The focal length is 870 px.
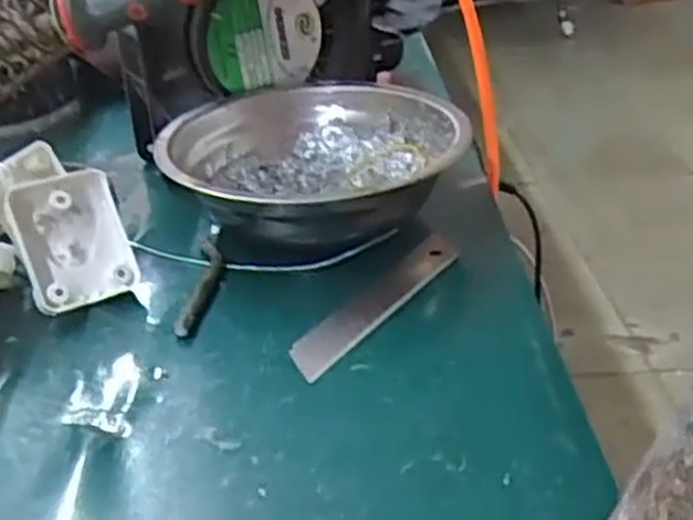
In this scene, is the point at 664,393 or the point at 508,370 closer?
the point at 508,370

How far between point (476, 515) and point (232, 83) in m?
0.26

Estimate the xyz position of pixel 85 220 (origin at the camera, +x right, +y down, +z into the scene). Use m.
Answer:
(-0.100, -0.015, 0.330)

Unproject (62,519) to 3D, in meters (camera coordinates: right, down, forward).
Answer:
(-0.076, 0.069, 0.230)

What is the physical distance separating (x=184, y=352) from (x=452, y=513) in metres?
0.11

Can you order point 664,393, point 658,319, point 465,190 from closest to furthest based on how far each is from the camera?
point 465,190
point 664,393
point 658,319

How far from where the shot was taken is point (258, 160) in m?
0.41

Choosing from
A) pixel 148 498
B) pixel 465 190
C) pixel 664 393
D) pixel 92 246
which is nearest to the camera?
pixel 148 498

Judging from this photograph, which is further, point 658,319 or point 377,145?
point 658,319

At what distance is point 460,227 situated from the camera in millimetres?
360

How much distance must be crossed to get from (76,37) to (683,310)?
1.32 metres

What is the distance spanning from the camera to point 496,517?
0.23 m

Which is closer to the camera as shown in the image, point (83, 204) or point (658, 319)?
point (83, 204)

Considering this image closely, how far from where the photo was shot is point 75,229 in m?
0.33

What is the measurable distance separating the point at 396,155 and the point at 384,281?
3.35 inches

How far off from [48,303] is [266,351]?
8.3cm

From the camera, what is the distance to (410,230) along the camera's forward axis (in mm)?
352

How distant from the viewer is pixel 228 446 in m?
0.25

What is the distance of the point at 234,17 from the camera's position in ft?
1.31

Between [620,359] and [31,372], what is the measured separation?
125.9 cm

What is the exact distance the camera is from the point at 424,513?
0.747 feet

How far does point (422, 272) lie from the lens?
1.102 ft

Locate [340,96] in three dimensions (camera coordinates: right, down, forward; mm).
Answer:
(-3, -78, 414)
